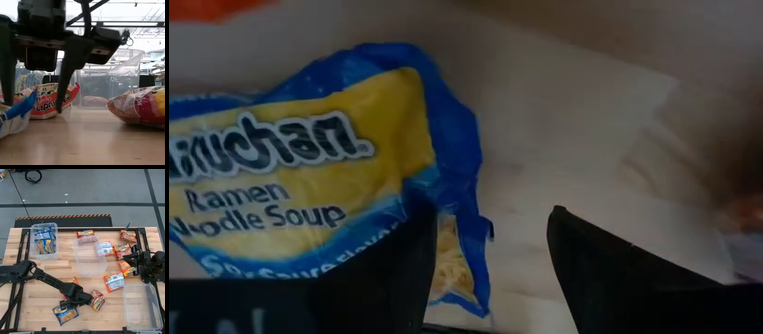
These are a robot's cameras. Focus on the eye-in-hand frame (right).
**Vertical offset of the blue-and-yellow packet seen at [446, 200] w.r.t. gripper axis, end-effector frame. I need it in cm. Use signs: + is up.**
+1.1

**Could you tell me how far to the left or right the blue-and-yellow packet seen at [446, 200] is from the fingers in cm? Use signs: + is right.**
-1.7

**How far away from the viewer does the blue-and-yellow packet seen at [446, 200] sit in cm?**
10.1

